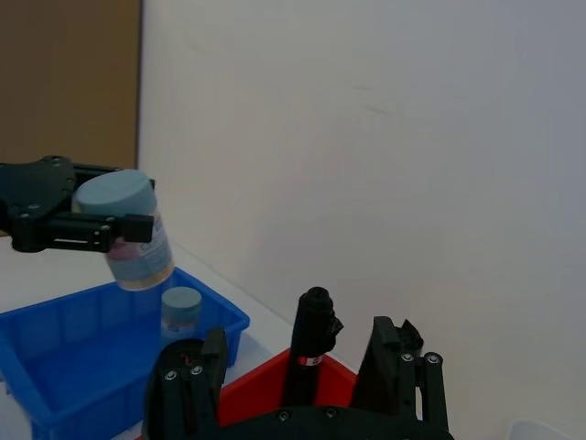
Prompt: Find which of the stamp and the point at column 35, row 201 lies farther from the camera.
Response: The camera can't see the stamp from here.

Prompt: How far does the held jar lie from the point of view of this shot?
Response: Close to 0.263 m.

